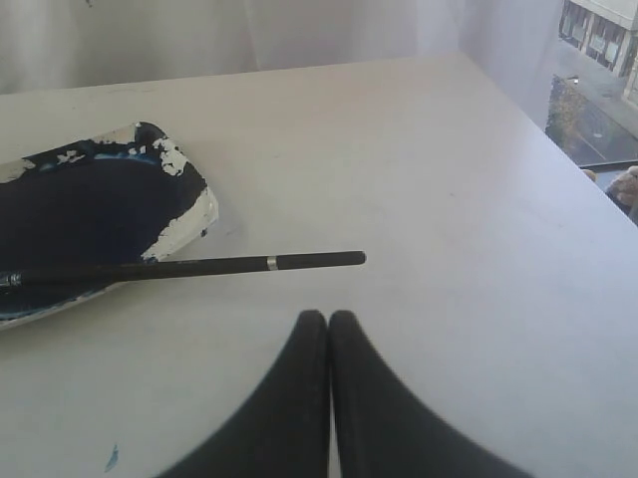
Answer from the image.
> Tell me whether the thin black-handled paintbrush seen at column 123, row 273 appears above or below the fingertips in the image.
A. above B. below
A
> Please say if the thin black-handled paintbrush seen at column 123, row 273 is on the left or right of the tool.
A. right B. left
B
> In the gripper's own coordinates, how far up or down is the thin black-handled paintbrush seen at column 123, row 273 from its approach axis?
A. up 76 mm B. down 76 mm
B
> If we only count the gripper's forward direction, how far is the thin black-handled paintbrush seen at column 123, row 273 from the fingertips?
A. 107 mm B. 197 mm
B
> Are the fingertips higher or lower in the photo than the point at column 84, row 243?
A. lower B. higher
A
